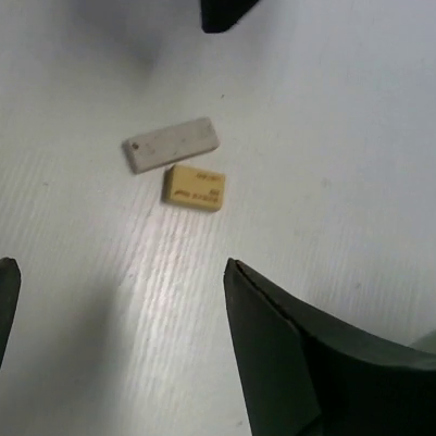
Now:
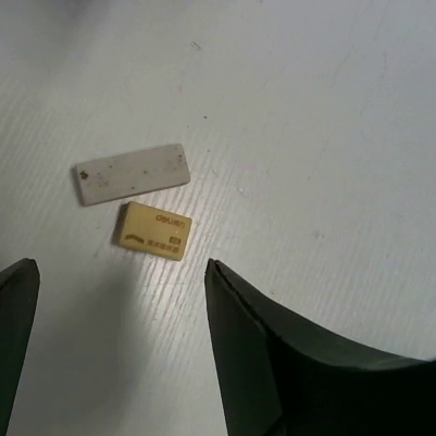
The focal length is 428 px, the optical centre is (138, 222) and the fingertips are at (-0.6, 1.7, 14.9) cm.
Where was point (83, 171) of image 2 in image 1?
[134, 143]
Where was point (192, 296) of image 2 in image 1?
[232, 240]
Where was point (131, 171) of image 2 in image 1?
[172, 140]
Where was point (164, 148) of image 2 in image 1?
[196, 121]
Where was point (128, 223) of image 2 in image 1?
[175, 182]
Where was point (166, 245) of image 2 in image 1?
[207, 196]
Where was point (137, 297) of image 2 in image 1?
[186, 246]
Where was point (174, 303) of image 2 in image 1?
[217, 249]
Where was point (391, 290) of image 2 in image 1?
[393, 225]
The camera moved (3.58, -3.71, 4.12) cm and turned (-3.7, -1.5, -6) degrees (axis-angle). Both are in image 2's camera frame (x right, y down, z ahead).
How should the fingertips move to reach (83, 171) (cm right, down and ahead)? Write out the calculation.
Same point in image 1: (134, 143)
Lens distortion: small
Corrected for the turn = (134, 143) rotated by (3.7, 1.5, 6) degrees = (155, 115)
Shift in x = 155 − 83 = 72 px
Pixels from centre = 155 − 138 = 17 px
Depth = (focal length × move right − pixels from centre × move ahead) ÷ shift = (428 × 3.58 − 17 × 4.12) ÷ 72 = (1532.24 − 70.04) ÷ 72 = 1462.2 ÷ 72 = 20.3 cm
Right of the camera = (x − centre x) × depth ÷ focal length = (83 − 138) × 20.3 ÷ 428 = -2.6 cm
Down from the camera = (y − centre y) × depth ÷ focal length = (171 − 222) × 20.3 ÷ 428 = -2.4 cm
From the fingertips = (right, down, depth) − fingertips = (-2.6, -2.4, 20.3) − (-0.6, 1.7, 14.9) = (-2.0, -4.1, 5.4) cm
Is that point where the fingertips would close? no
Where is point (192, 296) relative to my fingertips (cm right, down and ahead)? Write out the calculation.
Same point in image 1: (232, 240)
Lens distortion: small
Corrected for the turn = (232, 240) rotated by (3.7, 1.5, 6) degrees = (243, 223)
Shift in y = 223 − 296 = -73 px
Pixels from centre = 223 − 222 = 1 px
Depth = (focal length × move down − pixels from centre × move ahead) ÷ shift = (428 × (-3.71) − 1 × 4.12) ÷ (-73) = (-1587.88 − 4.12) ÷ (-73) = -1592 ÷ (-73) = 21.8 cm
Right of the camera = (x − centre x) × depth ÷ focal length = (192 − 138) × 21.8 ÷ 428 = 2.8 cm
Down from the camera = (y − centre y) × depth ÷ focal length = (296 − 222) × 21.8 ÷ 428 = 3.8 cm
From the fingertips = (right, down, depth) − fingertips = (2.8, 3.8, 21.8) − (-0.6, 1.7, 14.9) = (3.4, 2.1, 6.9) cm
Is that point where the fingertips would close? no
